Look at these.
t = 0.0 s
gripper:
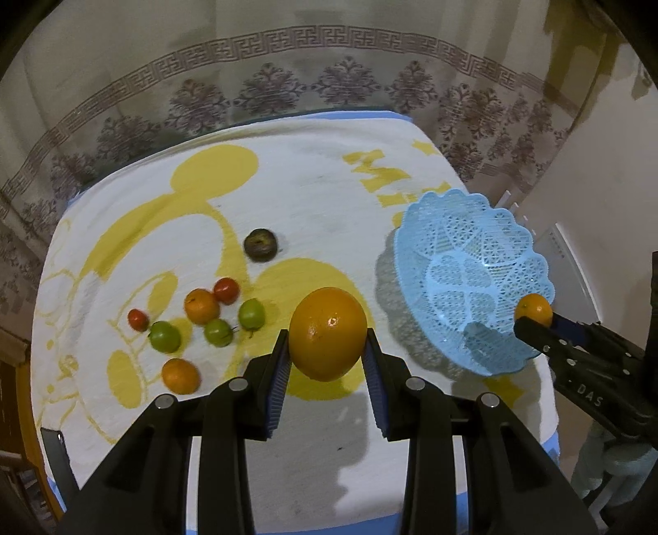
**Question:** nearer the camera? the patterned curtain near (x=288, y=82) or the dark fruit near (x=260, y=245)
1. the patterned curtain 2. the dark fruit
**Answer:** 2

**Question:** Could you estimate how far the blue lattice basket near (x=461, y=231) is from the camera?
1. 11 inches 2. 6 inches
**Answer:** 1

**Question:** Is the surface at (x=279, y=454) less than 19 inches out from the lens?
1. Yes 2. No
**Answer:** 1

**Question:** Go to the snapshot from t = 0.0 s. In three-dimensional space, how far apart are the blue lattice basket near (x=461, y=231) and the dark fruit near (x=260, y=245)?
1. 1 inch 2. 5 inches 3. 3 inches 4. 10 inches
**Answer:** 4

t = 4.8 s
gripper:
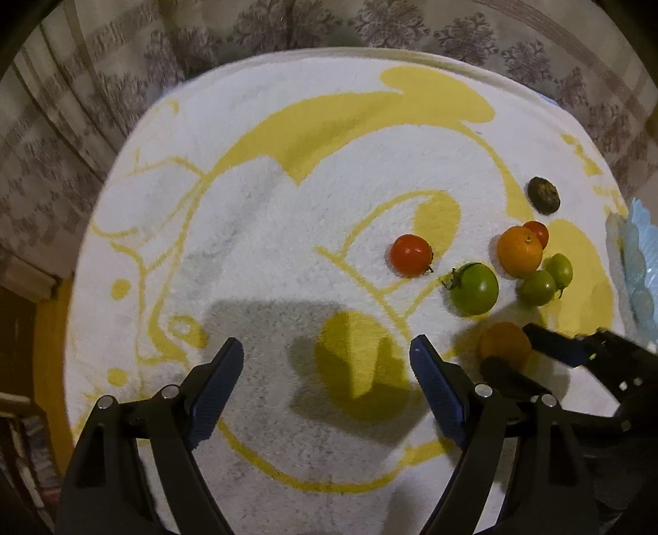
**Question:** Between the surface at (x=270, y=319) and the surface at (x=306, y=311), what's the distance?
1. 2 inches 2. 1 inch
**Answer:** 2

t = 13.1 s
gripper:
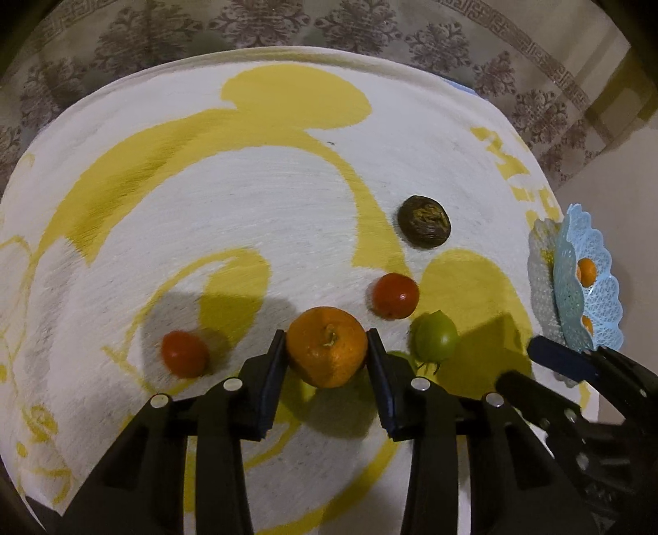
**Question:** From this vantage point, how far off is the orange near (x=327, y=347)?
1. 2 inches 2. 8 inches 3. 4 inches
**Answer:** 3

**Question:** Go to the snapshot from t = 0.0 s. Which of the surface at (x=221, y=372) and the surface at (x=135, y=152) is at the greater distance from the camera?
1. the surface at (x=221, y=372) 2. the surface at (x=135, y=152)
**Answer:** 2

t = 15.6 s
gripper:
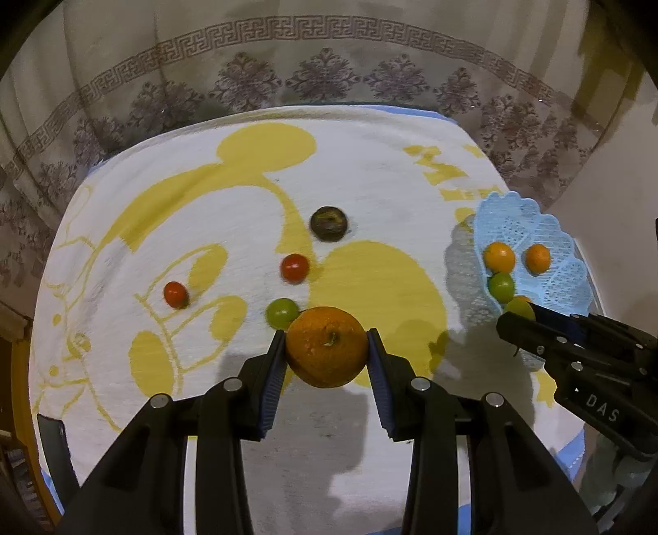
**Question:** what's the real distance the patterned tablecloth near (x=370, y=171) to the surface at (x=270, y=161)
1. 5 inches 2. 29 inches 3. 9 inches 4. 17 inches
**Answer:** 1

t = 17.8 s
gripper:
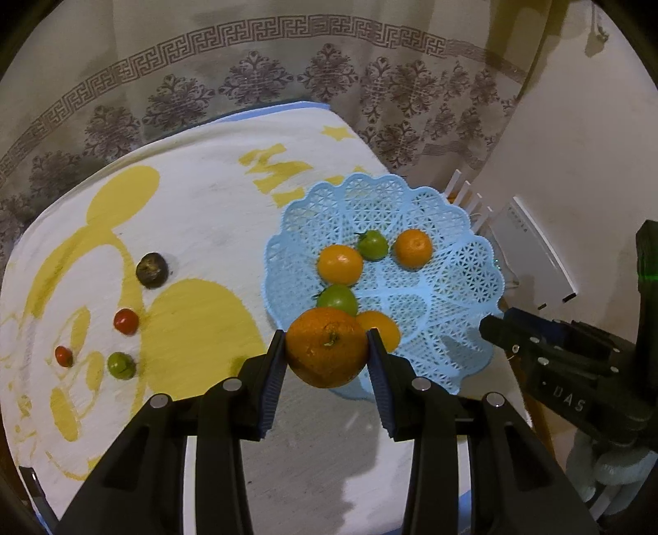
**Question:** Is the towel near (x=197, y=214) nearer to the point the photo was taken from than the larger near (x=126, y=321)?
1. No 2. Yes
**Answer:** 1

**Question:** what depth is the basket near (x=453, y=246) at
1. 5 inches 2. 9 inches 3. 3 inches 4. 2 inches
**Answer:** 2

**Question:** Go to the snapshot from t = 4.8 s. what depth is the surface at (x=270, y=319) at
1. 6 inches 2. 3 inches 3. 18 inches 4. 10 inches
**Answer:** 1

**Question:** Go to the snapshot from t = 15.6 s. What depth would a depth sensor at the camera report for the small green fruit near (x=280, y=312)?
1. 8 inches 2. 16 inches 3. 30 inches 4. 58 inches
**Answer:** 1

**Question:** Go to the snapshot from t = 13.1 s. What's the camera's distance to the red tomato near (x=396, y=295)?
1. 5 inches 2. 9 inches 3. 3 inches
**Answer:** 1

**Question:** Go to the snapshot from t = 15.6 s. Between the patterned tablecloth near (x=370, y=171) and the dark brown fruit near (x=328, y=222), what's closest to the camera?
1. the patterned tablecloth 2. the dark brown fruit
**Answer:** 2

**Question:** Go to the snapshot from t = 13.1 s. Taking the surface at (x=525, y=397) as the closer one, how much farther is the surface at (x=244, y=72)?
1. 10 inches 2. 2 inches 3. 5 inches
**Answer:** 3

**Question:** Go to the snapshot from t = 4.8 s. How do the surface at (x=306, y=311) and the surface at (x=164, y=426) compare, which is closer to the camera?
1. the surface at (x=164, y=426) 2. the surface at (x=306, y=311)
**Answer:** 1

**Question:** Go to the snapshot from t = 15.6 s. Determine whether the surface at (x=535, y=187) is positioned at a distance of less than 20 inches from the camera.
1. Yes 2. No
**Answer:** 2

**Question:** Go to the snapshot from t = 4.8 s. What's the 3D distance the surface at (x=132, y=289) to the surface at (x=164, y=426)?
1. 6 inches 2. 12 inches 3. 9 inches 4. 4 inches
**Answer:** 1

